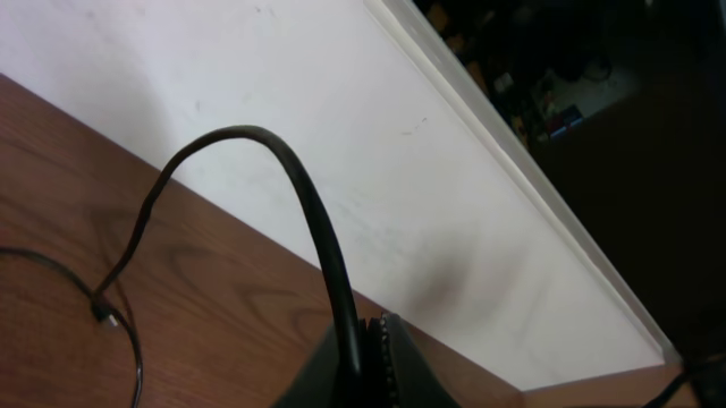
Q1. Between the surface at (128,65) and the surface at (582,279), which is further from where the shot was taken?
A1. the surface at (582,279)

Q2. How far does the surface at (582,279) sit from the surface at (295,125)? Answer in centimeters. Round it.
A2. 54 centimeters

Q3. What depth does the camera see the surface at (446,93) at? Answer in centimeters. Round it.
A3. 40 centimeters

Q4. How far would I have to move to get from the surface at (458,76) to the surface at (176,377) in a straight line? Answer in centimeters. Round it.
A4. 45 centimeters

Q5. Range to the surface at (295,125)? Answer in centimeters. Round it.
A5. 43 centimeters

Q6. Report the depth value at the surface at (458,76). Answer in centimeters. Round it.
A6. 40 centimeters

